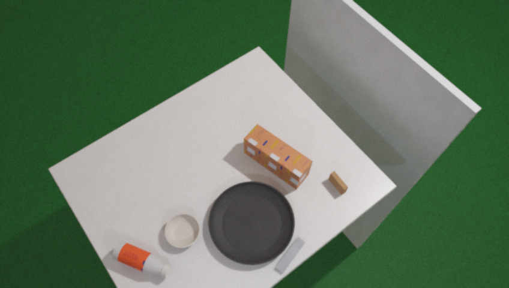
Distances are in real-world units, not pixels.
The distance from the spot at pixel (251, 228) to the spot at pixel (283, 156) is 20 cm.
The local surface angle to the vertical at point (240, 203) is 90 deg.
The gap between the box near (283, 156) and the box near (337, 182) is 5 cm.
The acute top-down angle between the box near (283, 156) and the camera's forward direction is 53 deg.
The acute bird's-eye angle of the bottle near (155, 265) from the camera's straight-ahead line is 69 deg.
